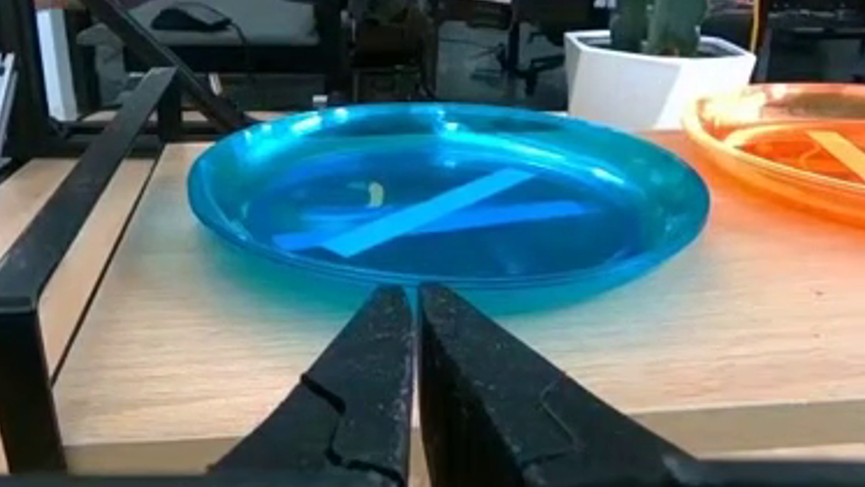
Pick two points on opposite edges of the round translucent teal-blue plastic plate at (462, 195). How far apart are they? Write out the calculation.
True span ≈ 14.7 cm
Edges: (188, 185), (707, 207)
Span in pixels = √((707 − 188)² + (207 − 185)²) = 519 px
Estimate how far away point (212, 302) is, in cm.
19.5
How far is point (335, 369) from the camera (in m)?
0.076
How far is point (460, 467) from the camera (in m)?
0.078
